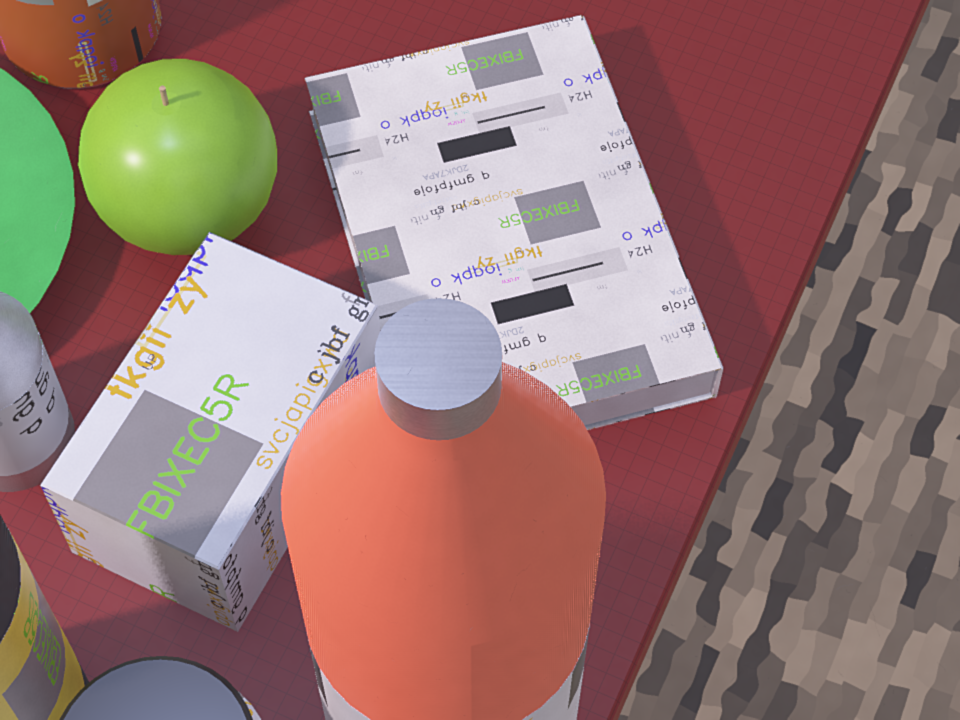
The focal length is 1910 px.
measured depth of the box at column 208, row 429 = 716 millimeters
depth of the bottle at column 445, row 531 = 476 millimeters
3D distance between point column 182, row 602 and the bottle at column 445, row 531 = 295 millimeters
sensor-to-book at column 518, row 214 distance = 808 millimeters
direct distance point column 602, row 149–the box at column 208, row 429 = 222 millimeters
